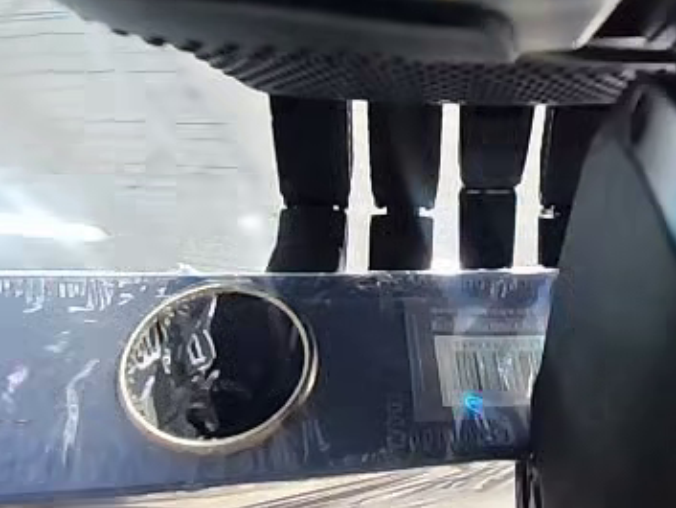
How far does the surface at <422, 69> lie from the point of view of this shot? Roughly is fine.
I'd estimate 7 cm.
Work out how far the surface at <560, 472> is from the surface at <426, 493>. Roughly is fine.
Roughly 3 cm.
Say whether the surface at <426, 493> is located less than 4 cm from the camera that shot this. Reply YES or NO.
NO.
